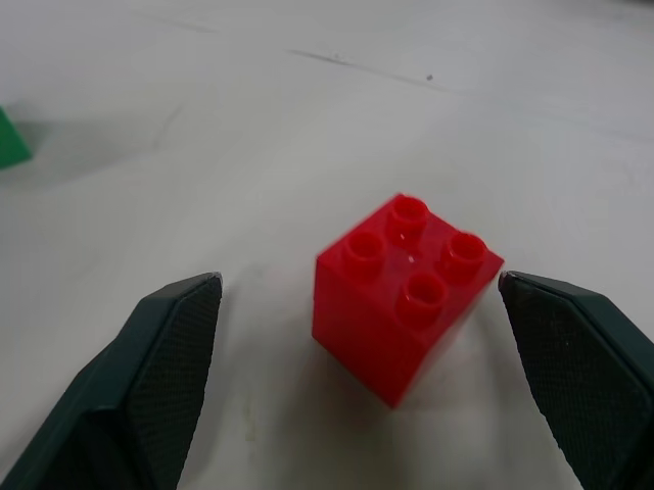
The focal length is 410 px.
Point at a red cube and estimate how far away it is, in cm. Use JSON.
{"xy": [399, 280], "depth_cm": 8.4}
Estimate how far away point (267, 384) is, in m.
0.099
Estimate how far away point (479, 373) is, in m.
0.103
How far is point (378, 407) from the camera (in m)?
0.098
